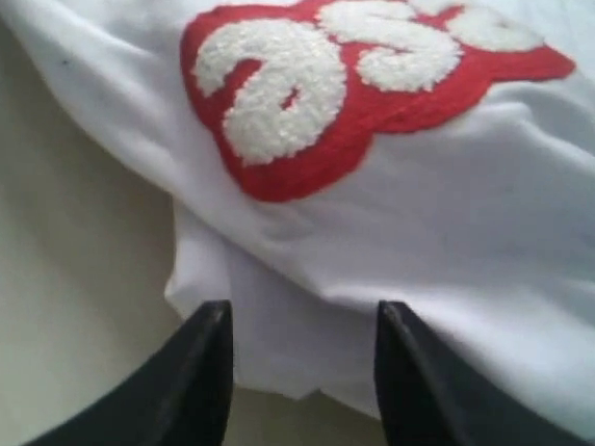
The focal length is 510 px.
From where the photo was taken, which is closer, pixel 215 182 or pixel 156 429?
pixel 156 429

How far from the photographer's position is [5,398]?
13.4cm

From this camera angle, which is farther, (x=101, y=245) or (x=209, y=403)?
(x=101, y=245)

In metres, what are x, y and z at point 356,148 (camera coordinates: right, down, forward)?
(0.014, -0.018, 0.120)

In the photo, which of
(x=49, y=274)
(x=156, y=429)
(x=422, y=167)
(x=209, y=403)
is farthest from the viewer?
(x=49, y=274)

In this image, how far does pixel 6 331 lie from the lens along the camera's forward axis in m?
0.14

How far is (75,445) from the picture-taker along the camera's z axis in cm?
6.5

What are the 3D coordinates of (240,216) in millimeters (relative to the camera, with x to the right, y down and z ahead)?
(-15, -2, 133)

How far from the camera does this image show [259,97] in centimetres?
12.6

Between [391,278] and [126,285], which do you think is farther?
[126,285]

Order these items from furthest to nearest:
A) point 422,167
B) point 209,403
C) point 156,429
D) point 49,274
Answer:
1. point 49,274
2. point 422,167
3. point 209,403
4. point 156,429

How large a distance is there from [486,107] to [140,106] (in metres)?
0.09

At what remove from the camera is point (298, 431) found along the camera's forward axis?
156mm

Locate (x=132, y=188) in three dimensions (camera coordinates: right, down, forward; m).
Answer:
(-0.054, -0.011, 0.170)

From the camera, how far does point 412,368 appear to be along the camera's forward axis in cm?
9.0

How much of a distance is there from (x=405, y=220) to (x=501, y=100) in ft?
0.12

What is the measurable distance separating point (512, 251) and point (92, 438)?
10.4 cm

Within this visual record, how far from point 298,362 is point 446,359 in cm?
5.6

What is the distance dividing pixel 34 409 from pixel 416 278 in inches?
4.03

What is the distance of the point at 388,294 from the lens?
126mm

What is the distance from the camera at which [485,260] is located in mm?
130

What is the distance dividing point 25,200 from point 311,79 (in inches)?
3.86

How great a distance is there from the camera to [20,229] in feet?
0.51
